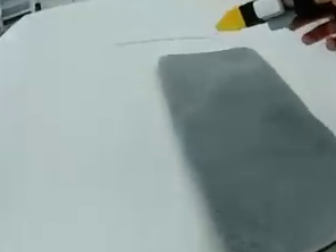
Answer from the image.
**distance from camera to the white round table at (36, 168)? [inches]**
9.6 in

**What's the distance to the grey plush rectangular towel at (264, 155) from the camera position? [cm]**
25.0 cm

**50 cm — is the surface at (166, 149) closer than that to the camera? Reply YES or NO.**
YES

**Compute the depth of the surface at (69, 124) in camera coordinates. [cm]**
29.9 cm

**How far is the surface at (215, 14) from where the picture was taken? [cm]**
69.7 cm

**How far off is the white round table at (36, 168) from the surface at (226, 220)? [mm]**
213 mm

